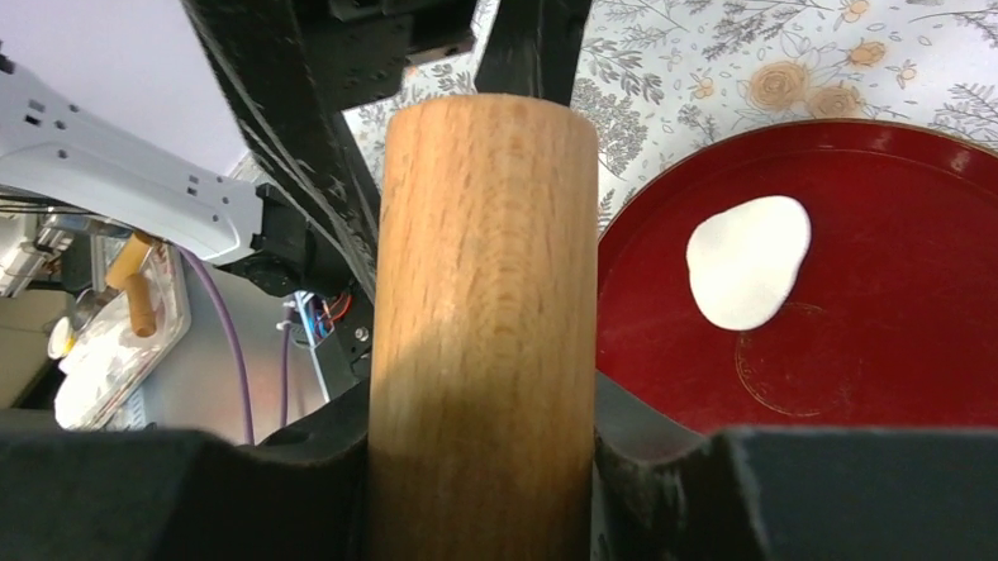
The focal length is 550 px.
- If the arm was aimed at the smooth wooden rolling pin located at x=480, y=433 but stopped at the dough, on which side of its target did it miss, right or left?
A. right
B. left
- A.
- If a sonar at the camera pinged, whose echo would come back first, the dough or the smooth wooden rolling pin?
A. the smooth wooden rolling pin
B. the dough
- A.
- For a time-of-flight sensor at the lens, would the smooth wooden rolling pin or the dough return its echo later? Choose the dough or the smooth wooden rolling pin.
A. the smooth wooden rolling pin
B. the dough
- B.
- If the image were displayed upside down on a monitor, which of the dough or the smooth wooden rolling pin would a viewer see further down the screen?
A. the smooth wooden rolling pin
B. the dough
- B.
- After a top-bottom mirror of this image, would the dough sit in the left or right half?
A. left
B. right
- B.
- To drag the red plate located at x=887, y=346 toward the centre of the photo, which way should it be pulled, right or left?
A. right
B. left
- B.
